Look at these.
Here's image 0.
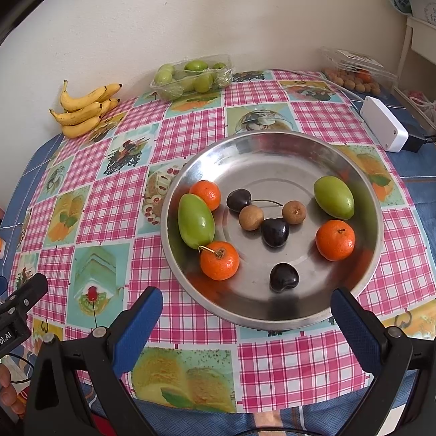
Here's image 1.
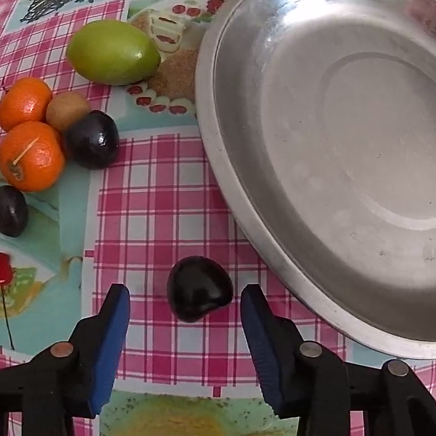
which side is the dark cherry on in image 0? right
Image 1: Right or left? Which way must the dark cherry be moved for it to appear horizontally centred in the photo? right
